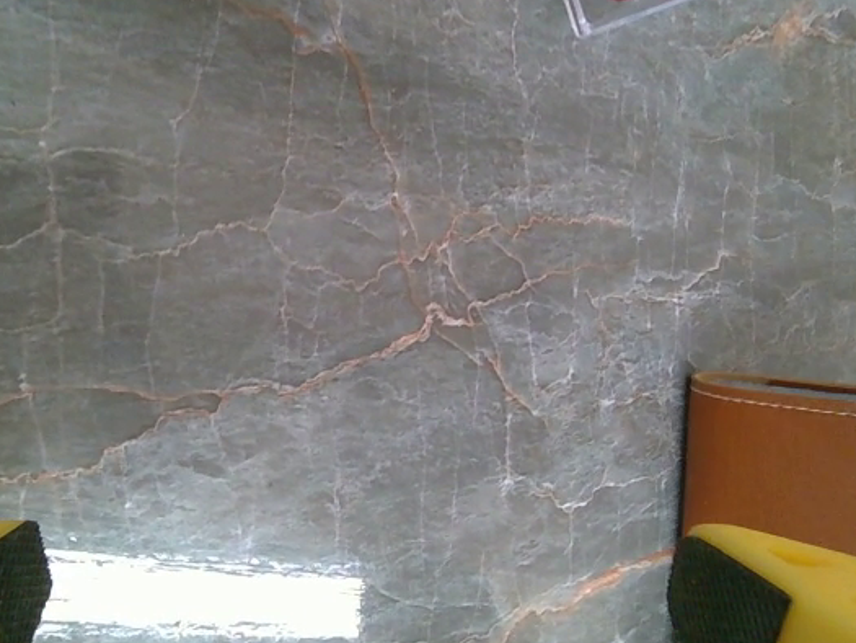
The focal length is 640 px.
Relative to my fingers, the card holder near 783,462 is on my right.
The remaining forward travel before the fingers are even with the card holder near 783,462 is 7.6 cm.
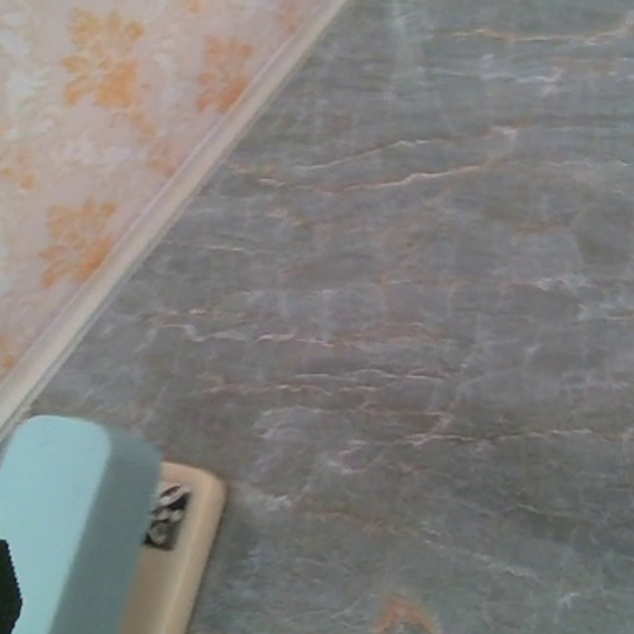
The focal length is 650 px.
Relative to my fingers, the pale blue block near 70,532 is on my left.
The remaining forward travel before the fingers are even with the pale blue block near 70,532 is 5.1 cm.
